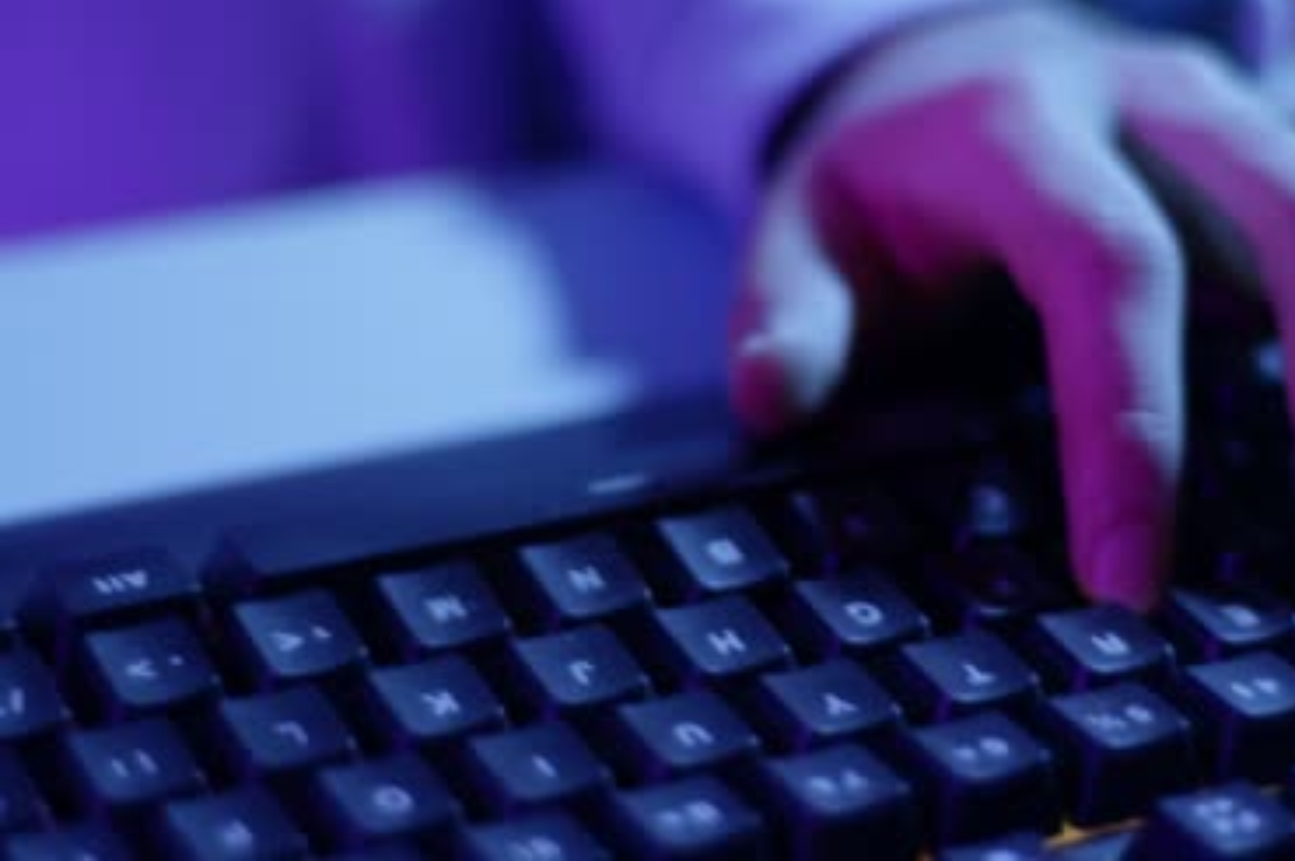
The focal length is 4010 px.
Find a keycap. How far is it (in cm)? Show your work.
Position in the image: (106, 593)
Endpoints: (22, 614), (190, 575)
Apparent size = sqrt((190 - 22)^2 + (614 - 575)^2) = 172 px
Real size: about 2.2 cm
Depth = focal length * real size / apparent size = 4010 * 2.2 / 172 = 51.3 cm
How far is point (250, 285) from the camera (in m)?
0.638
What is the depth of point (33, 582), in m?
0.517
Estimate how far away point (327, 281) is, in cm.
64.1
